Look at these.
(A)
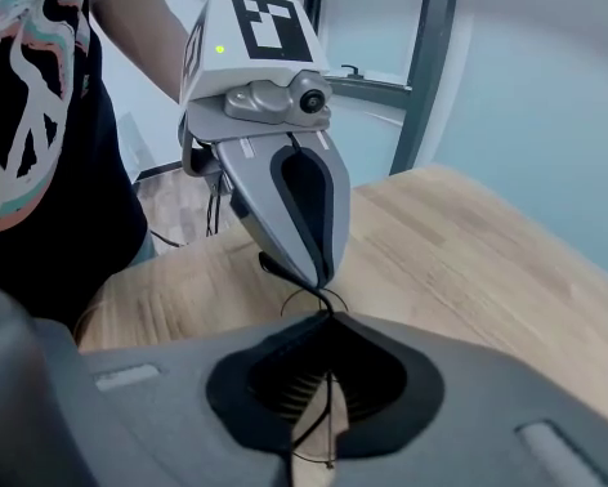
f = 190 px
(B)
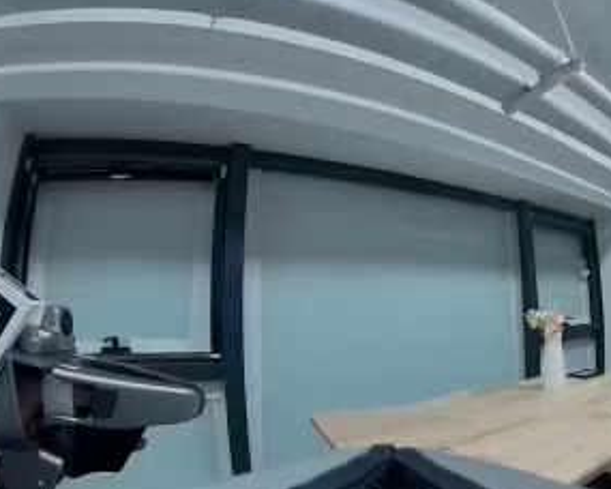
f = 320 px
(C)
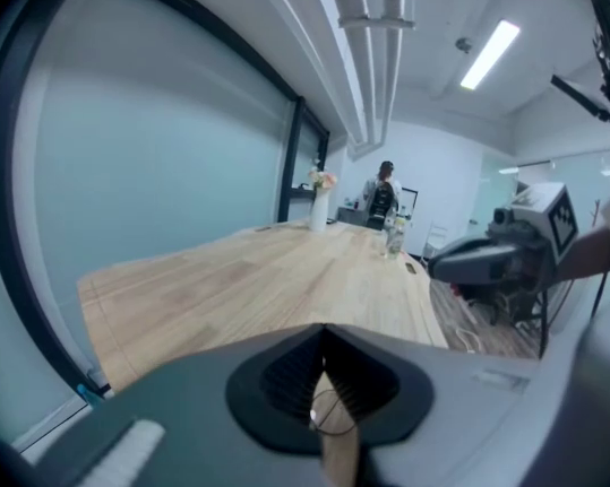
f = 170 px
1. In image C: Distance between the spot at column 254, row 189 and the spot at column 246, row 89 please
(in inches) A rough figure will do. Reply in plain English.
The spot at column 254, row 189 and the spot at column 246, row 89 sit about 29 in from each other.
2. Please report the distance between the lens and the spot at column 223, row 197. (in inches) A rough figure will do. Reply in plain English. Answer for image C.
The distance from the camera to the spot at column 223, row 197 comes out to 42 in.
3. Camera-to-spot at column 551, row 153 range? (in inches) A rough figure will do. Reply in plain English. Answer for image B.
From where the picture was taken, the spot at column 551, row 153 is about 66 in away.
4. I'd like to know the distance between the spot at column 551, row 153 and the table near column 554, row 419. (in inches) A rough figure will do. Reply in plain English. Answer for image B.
The spot at column 551, row 153 and the table near column 554, row 419 are 68 in apart.
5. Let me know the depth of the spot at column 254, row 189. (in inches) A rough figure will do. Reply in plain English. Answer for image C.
The depth of the spot at column 254, row 189 is 52 in.
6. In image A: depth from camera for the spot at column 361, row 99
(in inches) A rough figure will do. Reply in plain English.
Seen from the camera, the spot at column 361, row 99 lies at a depth of 34 in.
